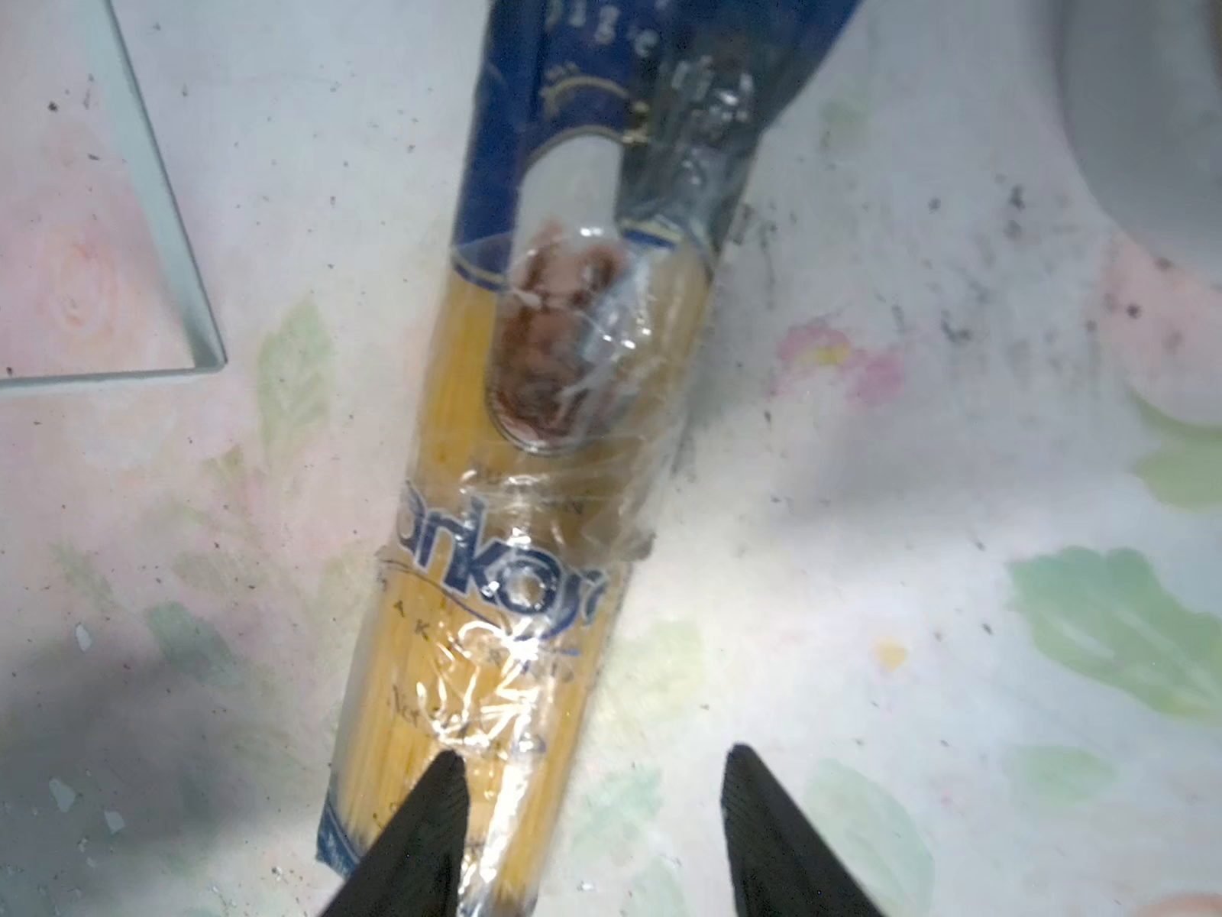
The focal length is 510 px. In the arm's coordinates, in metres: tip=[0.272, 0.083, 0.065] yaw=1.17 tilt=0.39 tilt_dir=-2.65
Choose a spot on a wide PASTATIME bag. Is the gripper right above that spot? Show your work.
Wide PASTATIME bag: at (632, 97)
Going straight down, the gripper lands at: (641, 617)
Error right in the image ~ 0.004 m
Error up in the image ~ 0.109 m
Image right, in the arm's axes = (cos(yaw), sin(yaw)) = (cos(1.17), sin(1.17)) = (0.390, 0.921)
Image up, in the arm's axes = (-sin(yaw), cos(yaw)) = (-0.921, 0.390)
Move = error right * image right + error up * image up = 0.004 * (0.390, 0.921) + 0.109 * (-0.921, 0.390) = (-0.099, 0.046) m
Goal = tip + move = (0.272, 0.083) + (-0.099, 0.046) = (0.173, 0.129) m
Distance to move = sqrt((-0.099)**2 + 0.046**2) = 0.109 m
Lined up (within 0.02 m)? 0.109 >= 0.02, so no
